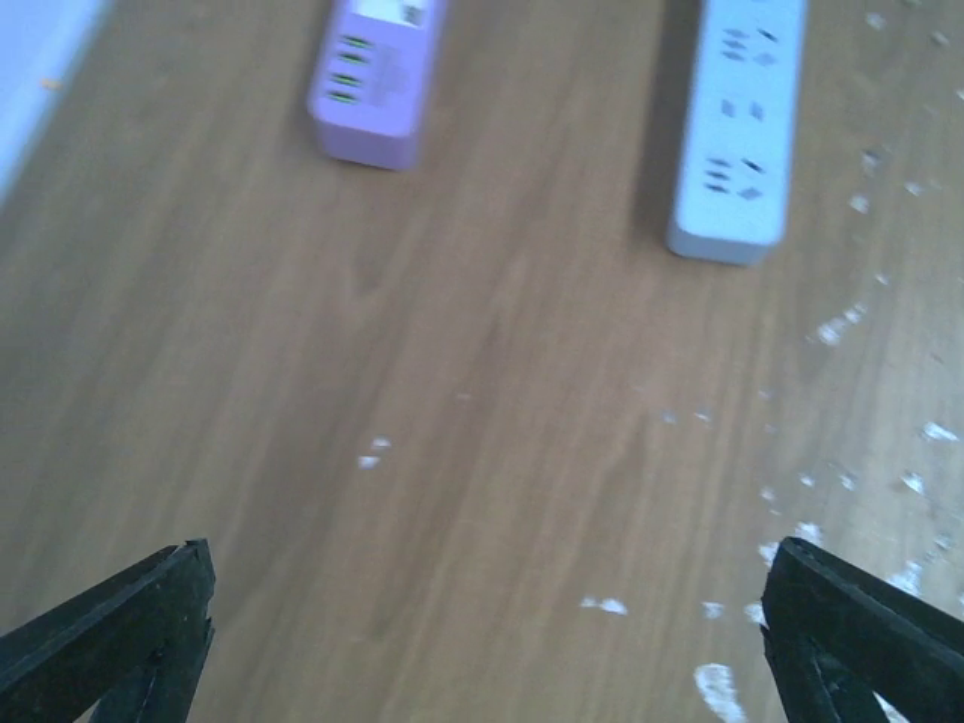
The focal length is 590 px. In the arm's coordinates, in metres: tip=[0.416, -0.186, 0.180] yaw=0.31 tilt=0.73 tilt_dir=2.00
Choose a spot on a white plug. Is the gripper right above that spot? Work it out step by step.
White plug: pixel (741, 121)
Going straight down, the gripper lands at: (529, 550)
Gap right in the image ≈ 0.103 m
Gap up in the image ≈ 0.182 m
Image right, in the arm's axes = (cos(yaw), sin(yaw)) = (cos(0.31), sin(0.31)) = (0.952, 0.305)
Image up, in the arm's axes = (-sin(yaw), cos(yaw)) = (-0.305, 0.952)
Move = gap right × image right + gap up × image up = 0.103 × (0.952, 0.305) + 0.182 × (-0.305, 0.952) = (0.043, 0.205) m
Target = tip + move = (0.416, -0.186) + (0.043, 0.205) = (0.459, 0.019) m
Distance to move = √(0.043² + 0.205²) = 0.209 m
Lined up (within 0.02 m)? 0.209 ≥ 0.02, so no
